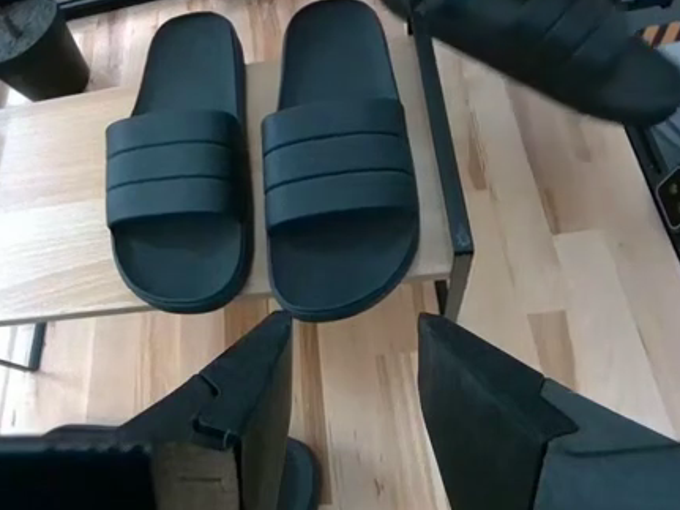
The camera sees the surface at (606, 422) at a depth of 6.5 centimetres.
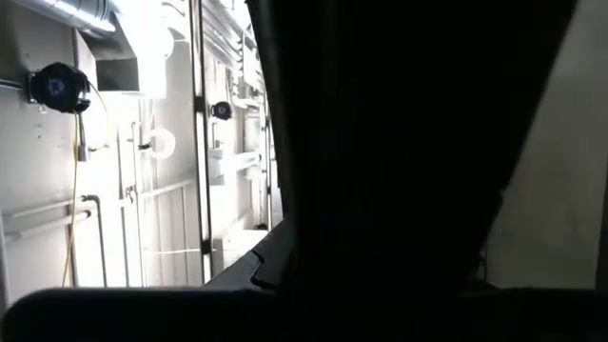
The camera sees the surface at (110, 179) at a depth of 295.0 centimetres.
